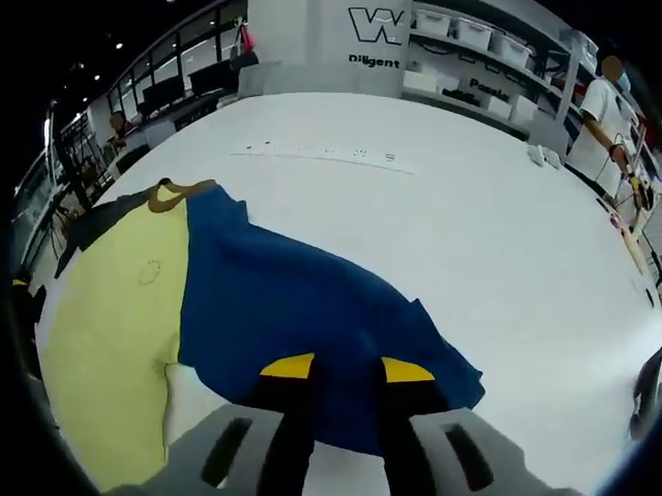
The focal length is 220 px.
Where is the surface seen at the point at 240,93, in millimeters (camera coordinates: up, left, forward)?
(1666, 1025, 1541)

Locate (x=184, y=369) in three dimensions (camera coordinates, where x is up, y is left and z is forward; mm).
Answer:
(-75, 107, 105)

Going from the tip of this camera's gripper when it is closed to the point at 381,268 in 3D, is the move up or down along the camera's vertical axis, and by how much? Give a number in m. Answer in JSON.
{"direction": "up", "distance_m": 0.048}

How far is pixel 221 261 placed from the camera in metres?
0.16

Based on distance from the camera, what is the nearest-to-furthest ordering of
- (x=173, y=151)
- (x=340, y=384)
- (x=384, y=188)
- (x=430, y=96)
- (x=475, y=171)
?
(x=340, y=384) → (x=384, y=188) → (x=475, y=171) → (x=173, y=151) → (x=430, y=96)

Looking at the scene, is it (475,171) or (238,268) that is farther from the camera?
(475,171)

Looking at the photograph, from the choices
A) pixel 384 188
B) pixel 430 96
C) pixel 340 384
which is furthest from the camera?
pixel 430 96

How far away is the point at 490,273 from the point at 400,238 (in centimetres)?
9.1

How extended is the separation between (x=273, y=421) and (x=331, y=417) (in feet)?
0.18

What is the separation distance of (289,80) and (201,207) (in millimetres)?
915

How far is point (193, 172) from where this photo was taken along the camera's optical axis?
0.897 ft

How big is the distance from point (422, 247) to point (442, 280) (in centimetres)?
3.5

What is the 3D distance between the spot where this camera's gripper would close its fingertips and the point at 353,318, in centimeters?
1.9

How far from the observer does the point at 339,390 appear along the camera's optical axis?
0.10 metres

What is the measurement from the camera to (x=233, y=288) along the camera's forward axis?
142 mm

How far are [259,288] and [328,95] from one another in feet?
2.53

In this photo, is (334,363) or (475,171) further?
(475,171)

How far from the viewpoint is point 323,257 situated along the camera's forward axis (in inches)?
6.16

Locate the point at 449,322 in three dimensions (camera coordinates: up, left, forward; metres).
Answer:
(-0.046, -0.076, 0.137)

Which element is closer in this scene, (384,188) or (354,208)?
(354,208)

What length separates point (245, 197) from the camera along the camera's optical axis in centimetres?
22.0

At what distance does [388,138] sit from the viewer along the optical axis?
333mm

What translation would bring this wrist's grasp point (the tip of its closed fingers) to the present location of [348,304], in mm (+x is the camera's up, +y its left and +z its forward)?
(27, 8, 8)

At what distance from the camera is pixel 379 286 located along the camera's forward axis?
0.457 ft

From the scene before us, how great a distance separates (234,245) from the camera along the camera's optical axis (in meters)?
0.17

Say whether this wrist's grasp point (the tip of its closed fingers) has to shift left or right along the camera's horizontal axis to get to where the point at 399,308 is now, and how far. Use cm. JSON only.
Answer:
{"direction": "right", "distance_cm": 2.4}

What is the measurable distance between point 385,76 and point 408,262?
7.199 feet
